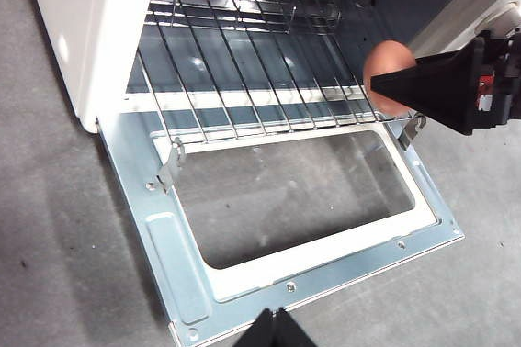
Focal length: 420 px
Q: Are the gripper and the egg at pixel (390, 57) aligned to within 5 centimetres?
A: nope
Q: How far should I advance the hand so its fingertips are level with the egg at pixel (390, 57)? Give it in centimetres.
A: 26.2
